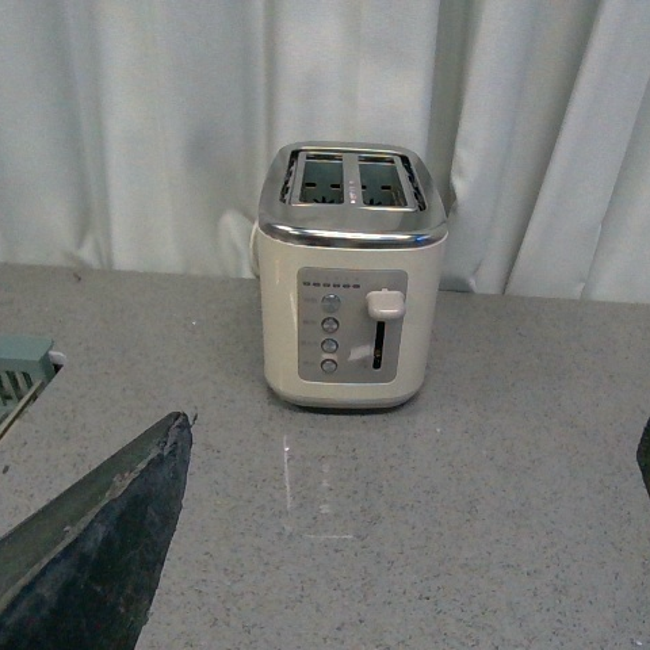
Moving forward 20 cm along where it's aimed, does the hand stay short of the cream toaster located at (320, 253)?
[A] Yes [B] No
A
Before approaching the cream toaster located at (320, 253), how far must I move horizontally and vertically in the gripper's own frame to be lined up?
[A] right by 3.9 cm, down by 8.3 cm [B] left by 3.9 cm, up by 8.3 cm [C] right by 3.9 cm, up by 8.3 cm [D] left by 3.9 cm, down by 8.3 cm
D
